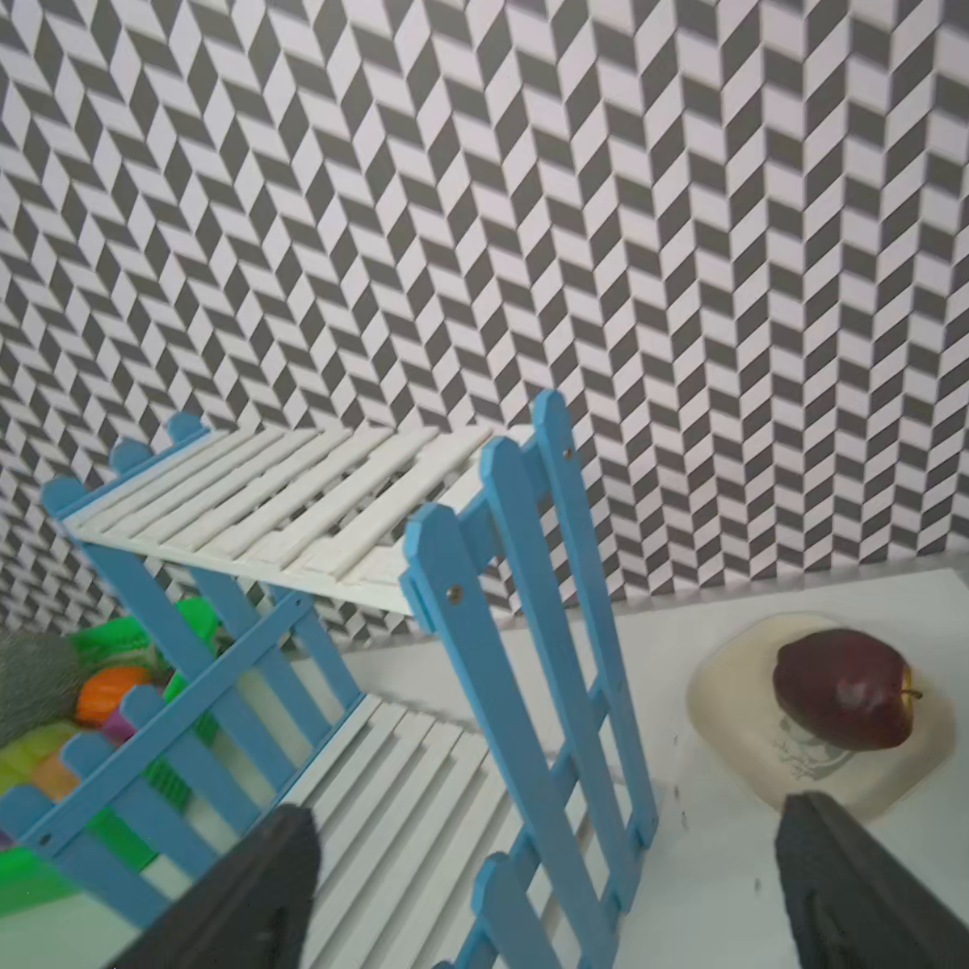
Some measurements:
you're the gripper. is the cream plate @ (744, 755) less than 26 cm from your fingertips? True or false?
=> false
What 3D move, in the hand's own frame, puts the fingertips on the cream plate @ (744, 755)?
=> 17.2 cm right, then 23.2 cm down, then 20.4 cm forward
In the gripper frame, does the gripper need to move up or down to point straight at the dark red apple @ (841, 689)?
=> down
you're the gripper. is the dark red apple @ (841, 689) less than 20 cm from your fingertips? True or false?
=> false
